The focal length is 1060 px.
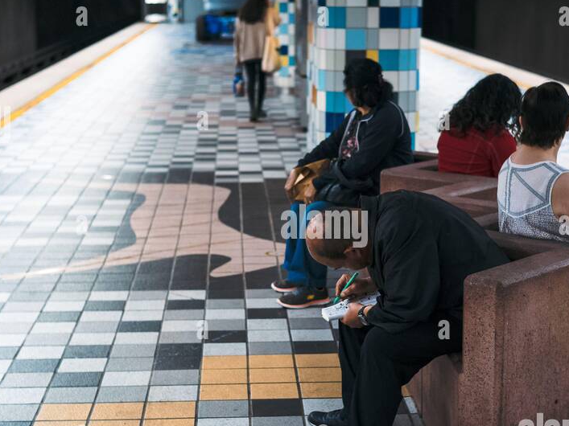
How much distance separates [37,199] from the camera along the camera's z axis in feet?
28.8

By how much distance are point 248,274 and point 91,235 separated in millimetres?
1544

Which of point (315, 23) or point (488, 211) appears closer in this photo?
point (488, 211)

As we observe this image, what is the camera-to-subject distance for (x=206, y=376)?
4.82 m

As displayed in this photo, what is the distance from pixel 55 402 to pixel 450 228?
1.97 metres

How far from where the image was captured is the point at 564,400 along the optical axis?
367 centimetres

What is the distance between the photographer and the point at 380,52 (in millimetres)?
7794

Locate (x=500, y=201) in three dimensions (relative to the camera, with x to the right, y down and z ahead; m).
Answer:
(0.83, -0.05, 4.06)

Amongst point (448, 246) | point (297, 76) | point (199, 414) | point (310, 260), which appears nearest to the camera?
point (448, 246)

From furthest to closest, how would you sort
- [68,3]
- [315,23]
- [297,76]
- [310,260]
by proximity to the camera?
1. [68,3]
2. [297,76]
3. [315,23]
4. [310,260]

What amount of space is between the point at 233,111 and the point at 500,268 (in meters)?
11.4

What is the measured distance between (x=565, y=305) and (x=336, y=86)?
454 centimetres

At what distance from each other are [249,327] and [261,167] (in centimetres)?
492

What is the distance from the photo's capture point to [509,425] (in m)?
3.51

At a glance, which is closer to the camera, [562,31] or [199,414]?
[199,414]

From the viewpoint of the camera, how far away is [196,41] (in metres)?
28.9

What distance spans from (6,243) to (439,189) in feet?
11.9

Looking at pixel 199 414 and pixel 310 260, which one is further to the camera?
pixel 310 260

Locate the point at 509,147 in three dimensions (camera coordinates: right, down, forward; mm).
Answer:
(1059, -309, 4996)

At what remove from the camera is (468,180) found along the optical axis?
5.00 m

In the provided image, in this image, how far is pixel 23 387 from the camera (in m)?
4.71

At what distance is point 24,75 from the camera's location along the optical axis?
23602 millimetres

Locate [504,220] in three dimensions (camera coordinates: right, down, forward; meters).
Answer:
(0.84, 0.03, 4.05)
